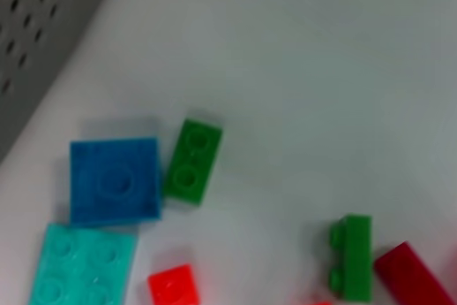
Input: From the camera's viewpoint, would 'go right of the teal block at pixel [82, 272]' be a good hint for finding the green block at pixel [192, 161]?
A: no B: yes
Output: B: yes
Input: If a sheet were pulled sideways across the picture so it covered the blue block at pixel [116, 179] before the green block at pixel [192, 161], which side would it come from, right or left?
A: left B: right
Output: A: left
